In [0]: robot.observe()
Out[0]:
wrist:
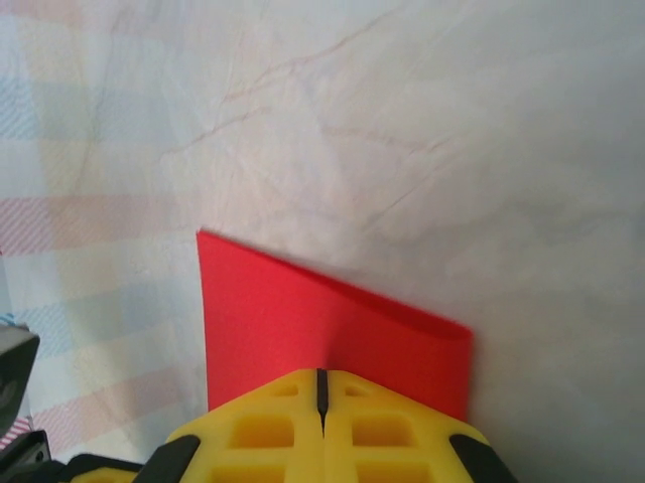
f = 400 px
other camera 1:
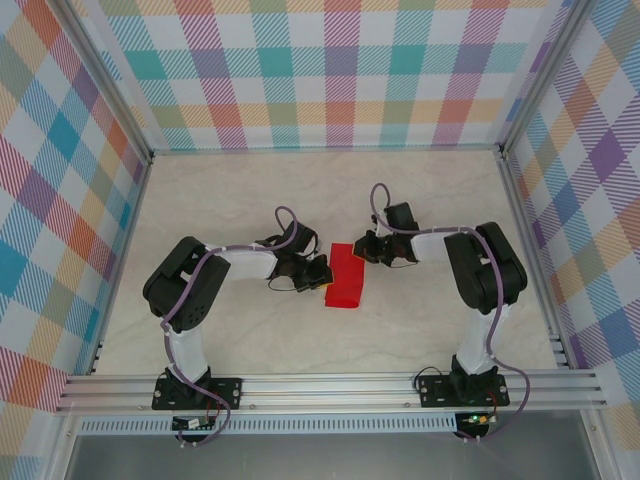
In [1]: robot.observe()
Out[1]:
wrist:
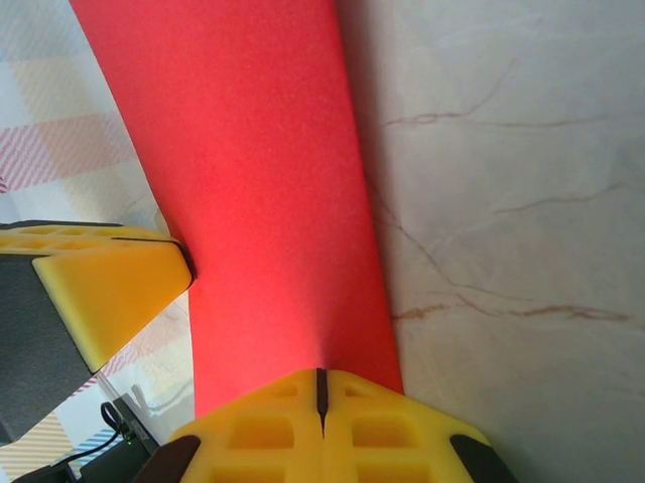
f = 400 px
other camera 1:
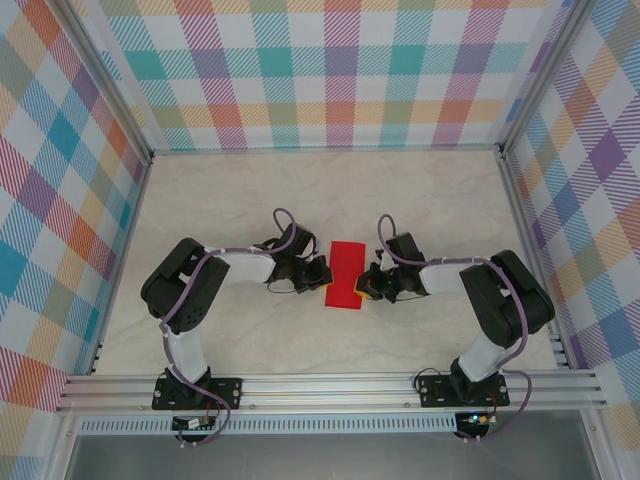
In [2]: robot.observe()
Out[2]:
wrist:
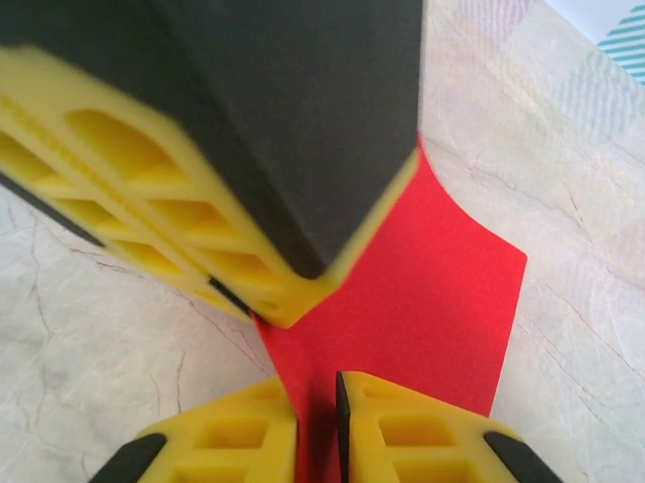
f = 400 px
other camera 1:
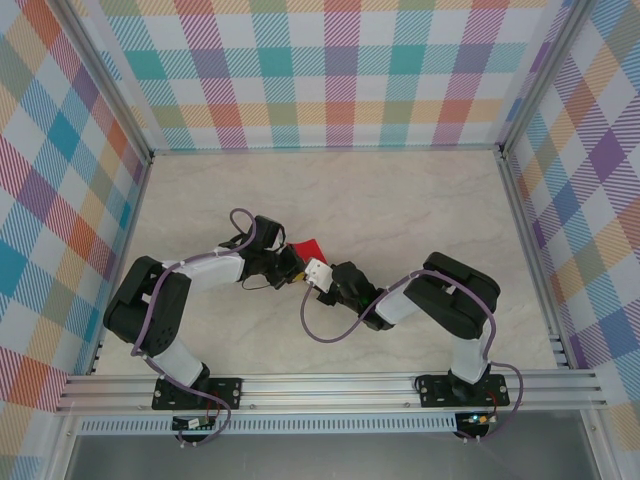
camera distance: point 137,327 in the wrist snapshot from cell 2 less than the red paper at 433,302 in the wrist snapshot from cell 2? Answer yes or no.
Yes.
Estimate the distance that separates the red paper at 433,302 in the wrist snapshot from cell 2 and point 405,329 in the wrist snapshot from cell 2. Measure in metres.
0.018 meters.
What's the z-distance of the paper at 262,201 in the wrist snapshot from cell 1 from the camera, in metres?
0.085 meters.
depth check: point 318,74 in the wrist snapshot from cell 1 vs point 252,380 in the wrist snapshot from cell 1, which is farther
Point 252,380 in the wrist snapshot from cell 1.
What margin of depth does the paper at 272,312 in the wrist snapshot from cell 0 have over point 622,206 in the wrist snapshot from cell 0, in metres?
0.056 meters.
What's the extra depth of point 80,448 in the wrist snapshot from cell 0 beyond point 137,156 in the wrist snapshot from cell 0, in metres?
0.192 meters.
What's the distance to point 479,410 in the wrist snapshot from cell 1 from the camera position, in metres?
0.064 meters.
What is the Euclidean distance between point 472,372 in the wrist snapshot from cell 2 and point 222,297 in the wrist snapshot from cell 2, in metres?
0.096 meters.
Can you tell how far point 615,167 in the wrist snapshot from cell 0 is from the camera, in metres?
0.050 meters.
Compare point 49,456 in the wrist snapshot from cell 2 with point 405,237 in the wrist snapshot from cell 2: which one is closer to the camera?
Point 49,456 in the wrist snapshot from cell 2.
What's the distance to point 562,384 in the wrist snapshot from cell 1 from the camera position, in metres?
0.051 meters.
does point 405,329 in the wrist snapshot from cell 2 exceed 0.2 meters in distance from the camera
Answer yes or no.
No.
